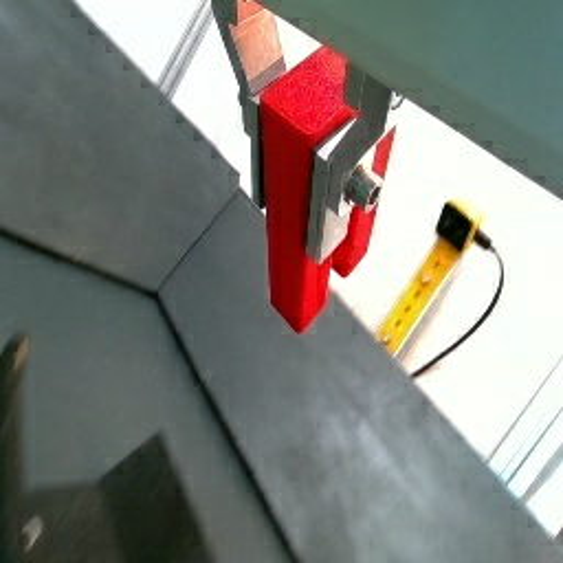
The distance between the lens and the red block at column 297, row 210 is 12.8 cm.
Seen from the camera, the spot at column 146, row 269 lies at a depth of 42.4 cm.
The distance between the lens and the spot at column 161, row 27 is 88.2 cm.
